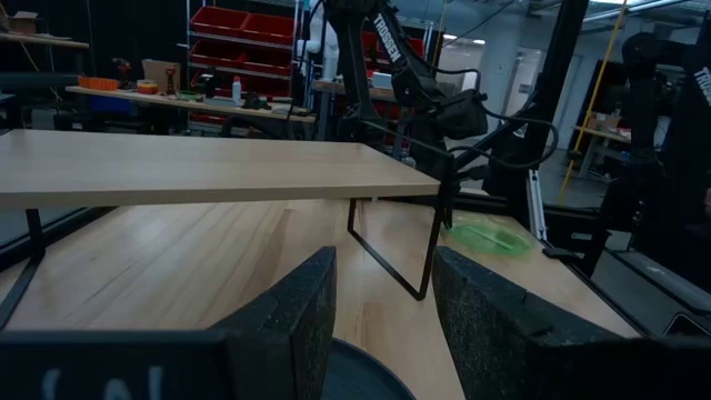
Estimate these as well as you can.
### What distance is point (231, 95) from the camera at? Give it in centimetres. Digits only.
344.2

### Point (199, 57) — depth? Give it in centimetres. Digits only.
350.8

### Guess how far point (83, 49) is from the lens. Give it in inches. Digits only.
136.7

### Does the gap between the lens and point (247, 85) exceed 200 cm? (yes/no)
Yes

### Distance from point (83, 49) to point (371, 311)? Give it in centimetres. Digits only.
439.8

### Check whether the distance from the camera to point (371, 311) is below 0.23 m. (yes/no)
No

